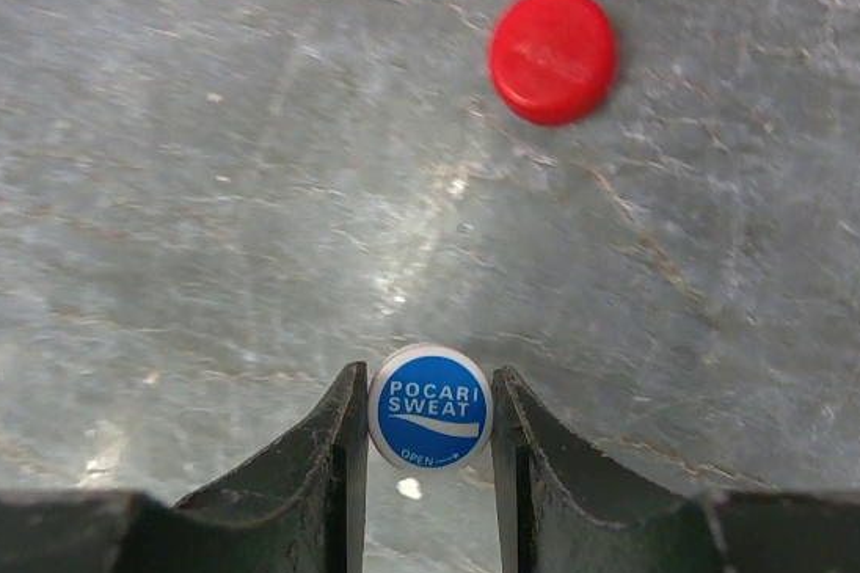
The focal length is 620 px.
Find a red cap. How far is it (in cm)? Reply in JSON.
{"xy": [553, 54], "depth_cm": 14.9}
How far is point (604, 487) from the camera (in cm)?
7.8
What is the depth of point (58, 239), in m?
0.22
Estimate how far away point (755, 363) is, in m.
0.15
